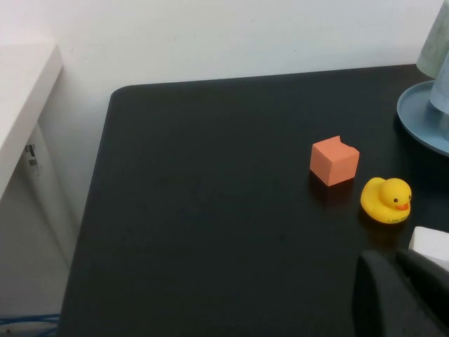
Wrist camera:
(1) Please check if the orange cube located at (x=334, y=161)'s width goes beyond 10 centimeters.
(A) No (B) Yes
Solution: A
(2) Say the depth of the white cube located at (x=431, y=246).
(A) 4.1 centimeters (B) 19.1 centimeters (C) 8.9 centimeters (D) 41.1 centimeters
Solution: D
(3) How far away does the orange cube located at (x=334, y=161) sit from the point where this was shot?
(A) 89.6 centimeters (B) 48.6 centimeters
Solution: B
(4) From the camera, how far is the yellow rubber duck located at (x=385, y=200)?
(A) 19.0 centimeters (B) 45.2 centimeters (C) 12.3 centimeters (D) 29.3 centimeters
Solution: B
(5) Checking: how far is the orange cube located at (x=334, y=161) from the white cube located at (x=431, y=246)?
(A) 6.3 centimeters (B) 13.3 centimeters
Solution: B
